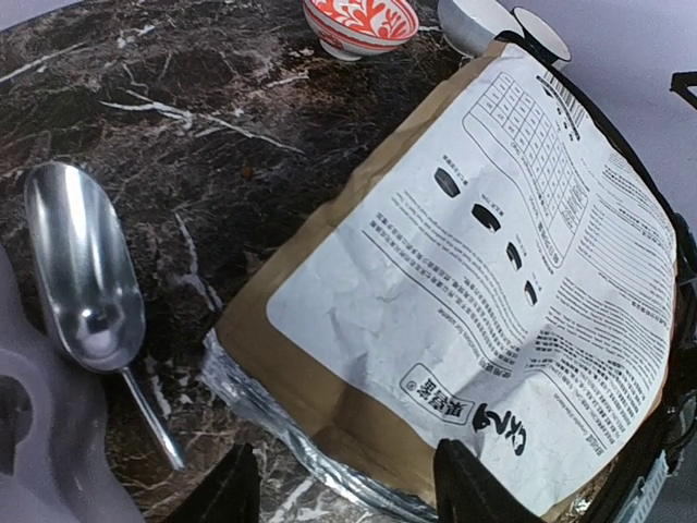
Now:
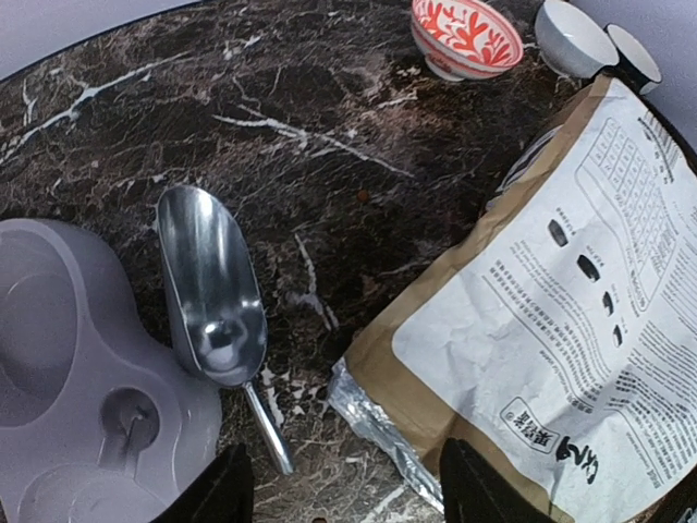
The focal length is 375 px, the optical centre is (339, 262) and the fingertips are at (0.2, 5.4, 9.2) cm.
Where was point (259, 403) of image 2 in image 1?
[139, 390]
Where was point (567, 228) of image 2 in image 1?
[458, 177]
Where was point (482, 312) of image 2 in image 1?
[368, 272]
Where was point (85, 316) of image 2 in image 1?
out of view
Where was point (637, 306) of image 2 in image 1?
[550, 262]
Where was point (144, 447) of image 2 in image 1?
[20, 440]
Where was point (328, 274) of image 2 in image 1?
[210, 252]
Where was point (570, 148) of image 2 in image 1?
[455, 97]
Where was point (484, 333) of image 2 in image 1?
[372, 296]
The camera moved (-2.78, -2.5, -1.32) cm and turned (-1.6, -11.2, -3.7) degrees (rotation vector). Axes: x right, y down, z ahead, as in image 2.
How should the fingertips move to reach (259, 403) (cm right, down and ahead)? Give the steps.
Match in image 1: (139, 390)
Lens distortion: too large to triangulate
Estimated depth: about 21.7 cm
Right of the camera: about -4.9 cm
Down from the camera: about 8.7 cm
From the fingertips = (right, down, depth) - fingertips = (-4.9, 8.7, 21.7) - (0.2, 5.4, 9.2) = (-5.1, 3.3, 12.5) cm
Between the fingers? no
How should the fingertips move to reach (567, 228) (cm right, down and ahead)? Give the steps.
Match in image 1: (458, 177)
Lens distortion: noticeable, but triangulation still works here
Without the rotation = (458, 177) rotated by (1.6, 11.2, 3.7) degrees = (553, 169)
Shift in y = 169 - 228 = -59 px
Pixels from centre = 169 - 262 = -93 px
Depth = (focal length * move down - pixels from centre * move ahead) / shift = (375 * (-2.5) - (-93) * (-1.32)) / (-59) = (-937.5 - 122.76) / (-59) = -1060.26 / (-59) = 18.0 cm
Right of the camera: about 12.6 cm
Down from the camera: about -1.9 cm
From the fingertips = (right, down, depth) - fingertips = (12.6, -1.9, 18.0) - (0.2, 5.4, 9.2) = (12.4, -7.3, 8.8) cm
Between the fingers? no
